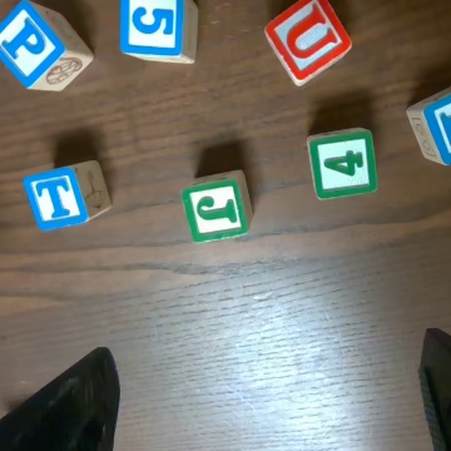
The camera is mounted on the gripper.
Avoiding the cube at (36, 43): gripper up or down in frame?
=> down
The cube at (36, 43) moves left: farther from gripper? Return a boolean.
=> True
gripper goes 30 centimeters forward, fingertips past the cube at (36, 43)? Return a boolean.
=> True
